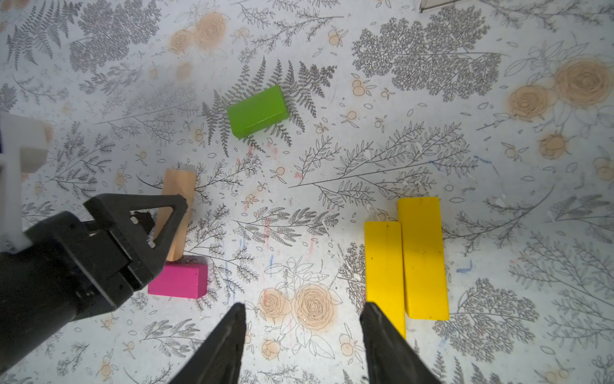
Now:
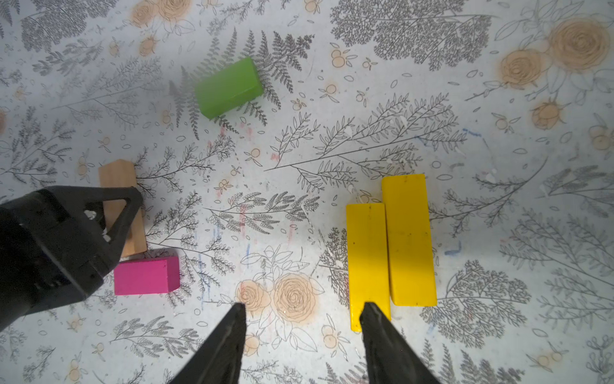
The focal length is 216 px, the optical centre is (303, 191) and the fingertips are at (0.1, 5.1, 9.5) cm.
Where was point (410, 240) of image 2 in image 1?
[424, 257]
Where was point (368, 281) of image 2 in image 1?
[384, 294]
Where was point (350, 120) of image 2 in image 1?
[369, 144]
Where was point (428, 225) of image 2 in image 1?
[441, 244]
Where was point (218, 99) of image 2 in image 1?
[249, 122]
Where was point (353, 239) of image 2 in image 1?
[371, 254]
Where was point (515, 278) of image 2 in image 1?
[524, 297]
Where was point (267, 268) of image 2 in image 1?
[289, 277]
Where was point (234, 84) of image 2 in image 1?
[263, 109]
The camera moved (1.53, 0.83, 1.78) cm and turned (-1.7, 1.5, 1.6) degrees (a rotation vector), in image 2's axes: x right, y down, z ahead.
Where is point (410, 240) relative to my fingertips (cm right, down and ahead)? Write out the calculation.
In image 1: (424, 257)
Lens distortion: small
Without the rotation = (424, 257) rotated by (1.7, -1.5, -1.6) degrees = (417, 246)
Parallax in x = 417 - 410 = 7 px, too small to triangulate
Estimated depth ≈ 16.1 cm
Right of the camera ≈ 7.9 cm
Down from the camera ≈ 3.4 cm
Offset = (right, down, depth) - fingertips = (7.9, 3.4, 16.1) - (0.1, 5.1, 9.5) = (7.8, -1.7, 6.6) cm
Is that point where the fingertips would close? no
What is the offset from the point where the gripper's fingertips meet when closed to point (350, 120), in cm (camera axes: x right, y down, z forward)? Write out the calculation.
In image 1: (369, 144)
Lens distortion: small, but non-square pixels can throw off triangulation
Estimated depth ≈ 19.0 cm
Right of the camera ≈ 4.1 cm
Down from the camera ≈ -5.9 cm
Offset = (right, down, depth) - fingertips = (4.1, -5.9, 19.0) - (0.1, 5.1, 9.5) = (4.0, -11.0, 9.5) cm
Is that point where the fingertips would close? no
